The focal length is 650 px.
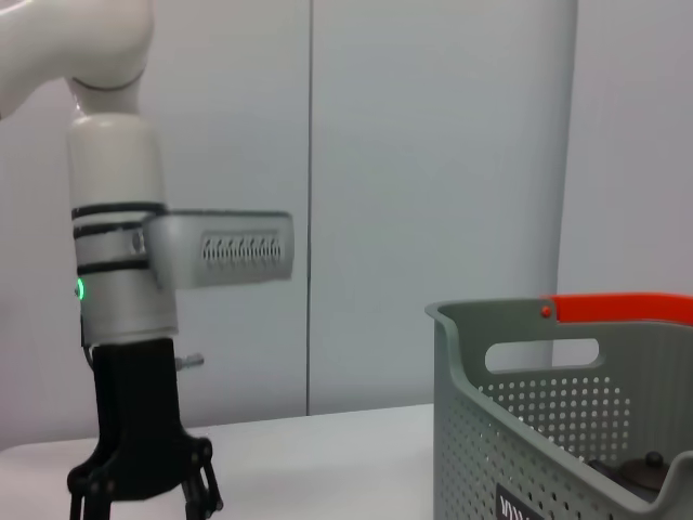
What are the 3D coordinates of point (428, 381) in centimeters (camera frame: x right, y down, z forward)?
(10.1, 16.0, 88.4)

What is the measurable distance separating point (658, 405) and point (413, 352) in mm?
350

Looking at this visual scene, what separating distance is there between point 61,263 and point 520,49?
23.97 inches

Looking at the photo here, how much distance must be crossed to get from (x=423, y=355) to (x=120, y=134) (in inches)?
21.60

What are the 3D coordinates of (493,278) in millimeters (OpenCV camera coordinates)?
(190, 21, 890)

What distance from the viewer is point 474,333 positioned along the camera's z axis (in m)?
0.54

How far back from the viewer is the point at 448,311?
522 millimetres

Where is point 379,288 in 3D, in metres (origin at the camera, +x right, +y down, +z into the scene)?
(0.034, 0.033, 0.848)

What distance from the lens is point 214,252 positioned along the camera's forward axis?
42.8cm

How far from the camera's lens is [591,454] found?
0.58 metres

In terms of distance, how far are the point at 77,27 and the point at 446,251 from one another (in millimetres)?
556

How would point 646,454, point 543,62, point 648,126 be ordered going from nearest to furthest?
1. point 646,454
2. point 648,126
3. point 543,62

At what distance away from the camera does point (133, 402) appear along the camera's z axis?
418 millimetres

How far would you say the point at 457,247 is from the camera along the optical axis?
86.8 centimetres

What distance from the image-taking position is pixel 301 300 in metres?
0.82

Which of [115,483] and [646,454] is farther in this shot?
[646,454]

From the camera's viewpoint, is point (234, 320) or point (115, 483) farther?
point (234, 320)

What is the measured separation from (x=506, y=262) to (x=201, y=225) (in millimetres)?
559

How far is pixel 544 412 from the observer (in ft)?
1.87

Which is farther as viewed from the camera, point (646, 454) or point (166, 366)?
point (646, 454)

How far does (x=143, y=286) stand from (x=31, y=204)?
1.188 feet

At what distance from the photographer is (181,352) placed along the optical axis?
787 millimetres

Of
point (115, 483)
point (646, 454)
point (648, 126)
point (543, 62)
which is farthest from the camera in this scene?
point (543, 62)
